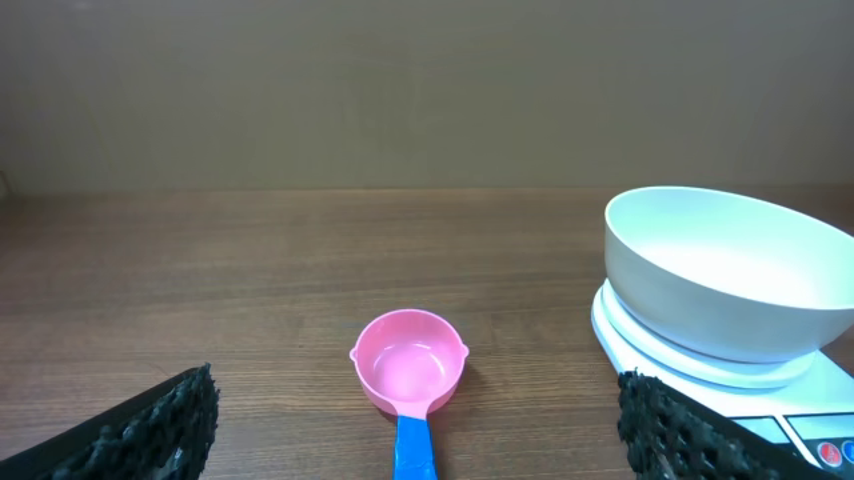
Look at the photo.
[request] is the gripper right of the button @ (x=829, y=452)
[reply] no
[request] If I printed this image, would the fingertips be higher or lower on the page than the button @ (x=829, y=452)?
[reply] higher
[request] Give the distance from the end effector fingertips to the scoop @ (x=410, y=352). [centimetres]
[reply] roughly 23.7 centimetres
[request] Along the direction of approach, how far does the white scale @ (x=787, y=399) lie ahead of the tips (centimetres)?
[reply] roughly 13.2 centimetres
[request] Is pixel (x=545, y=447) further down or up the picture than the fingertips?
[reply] down
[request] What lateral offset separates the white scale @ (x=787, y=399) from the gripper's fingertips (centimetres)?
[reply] right 23.1 centimetres
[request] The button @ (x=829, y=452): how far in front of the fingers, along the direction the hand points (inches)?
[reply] roughly 3.9 inches
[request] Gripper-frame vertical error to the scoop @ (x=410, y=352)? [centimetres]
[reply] down 14.7 centimetres
